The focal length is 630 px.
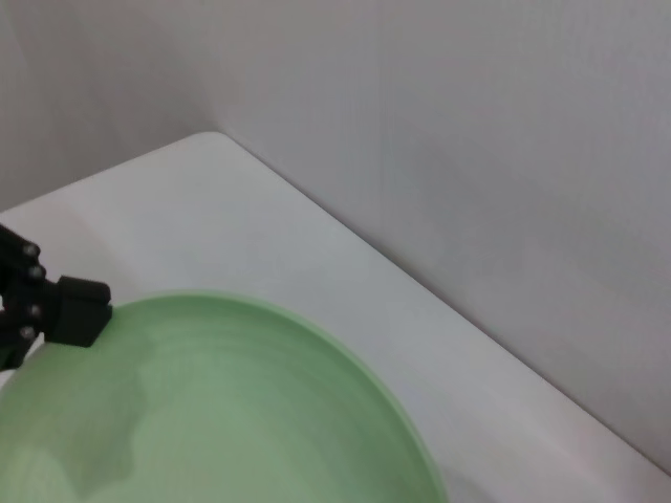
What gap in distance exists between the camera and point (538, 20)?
0.34 meters

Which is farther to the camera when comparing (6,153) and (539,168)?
(6,153)

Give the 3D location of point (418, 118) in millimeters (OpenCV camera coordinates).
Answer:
(53, -94, 443)

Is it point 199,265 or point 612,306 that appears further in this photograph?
point 199,265

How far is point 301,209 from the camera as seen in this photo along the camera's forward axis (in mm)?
612

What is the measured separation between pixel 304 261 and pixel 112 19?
1.422 feet

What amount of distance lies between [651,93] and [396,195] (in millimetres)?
226

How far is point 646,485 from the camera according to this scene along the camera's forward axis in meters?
0.41

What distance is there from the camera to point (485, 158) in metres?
0.41

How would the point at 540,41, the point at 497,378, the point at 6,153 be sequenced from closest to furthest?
the point at 540,41
the point at 497,378
the point at 6,153

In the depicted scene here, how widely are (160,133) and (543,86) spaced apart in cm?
59.6

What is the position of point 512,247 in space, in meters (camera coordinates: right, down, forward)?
(0.115, -0.004, 0.432)

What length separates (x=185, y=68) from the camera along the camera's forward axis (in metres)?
0.69

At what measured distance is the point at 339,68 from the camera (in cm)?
48.4

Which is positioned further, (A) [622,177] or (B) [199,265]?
(B) [199,265]

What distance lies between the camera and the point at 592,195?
0.36 metres

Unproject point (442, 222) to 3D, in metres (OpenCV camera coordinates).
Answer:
(0.075, -0.023, 0.476)

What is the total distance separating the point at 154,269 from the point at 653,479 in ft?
1.35

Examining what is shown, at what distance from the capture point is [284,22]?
0.51m

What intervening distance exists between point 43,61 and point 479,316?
831mm

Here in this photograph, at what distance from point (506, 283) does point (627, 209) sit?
12.1 centimetres

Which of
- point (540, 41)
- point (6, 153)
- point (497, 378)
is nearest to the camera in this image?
point (540, 41)

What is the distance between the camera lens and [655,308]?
1.198 ft
